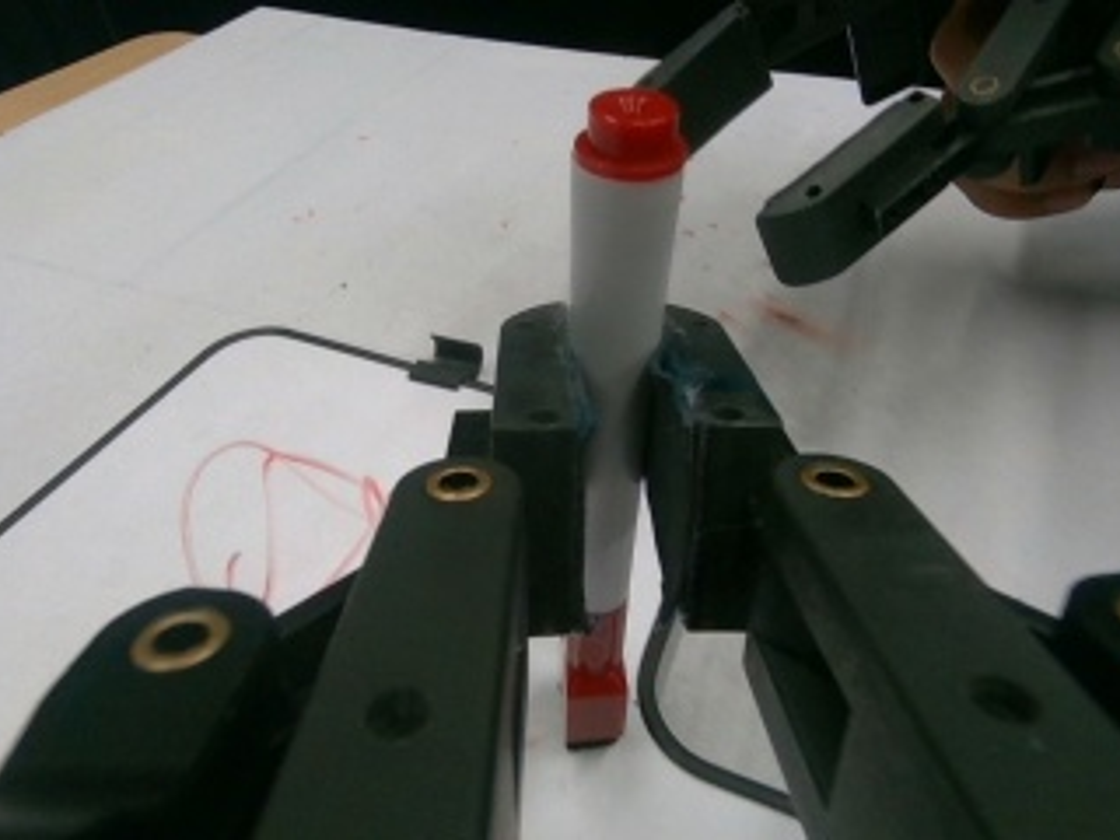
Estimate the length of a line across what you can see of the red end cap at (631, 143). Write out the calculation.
Physical span ≈ 1.0 cm
Edge pixels: (631, 89), (631, 180)
Span in the image = 180 − 89 = 91 px
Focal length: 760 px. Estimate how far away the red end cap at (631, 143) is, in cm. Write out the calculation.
Distance from the camera = focal length × physical span ÷ span in the image = 760 × 1.0 ÷ 91 = 8.4 cm
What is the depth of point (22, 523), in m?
0.188
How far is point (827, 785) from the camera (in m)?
0.067
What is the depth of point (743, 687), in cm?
16.0
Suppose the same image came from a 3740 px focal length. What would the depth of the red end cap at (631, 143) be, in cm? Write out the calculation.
Distance from the camera = focal length × physical span ÷ span in the image = 3740 × 1.0 ÷ 91 = 41.1 cm
